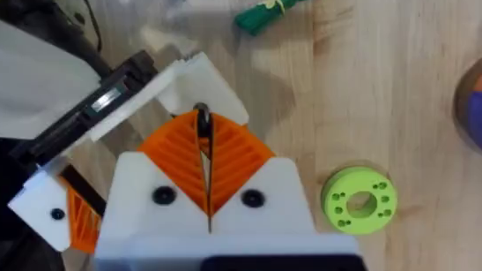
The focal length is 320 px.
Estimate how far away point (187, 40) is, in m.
0.371
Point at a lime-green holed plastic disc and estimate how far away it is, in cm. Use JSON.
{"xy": [355, 180], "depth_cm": 39.1}
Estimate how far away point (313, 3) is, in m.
0.357
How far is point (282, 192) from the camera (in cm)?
13.2
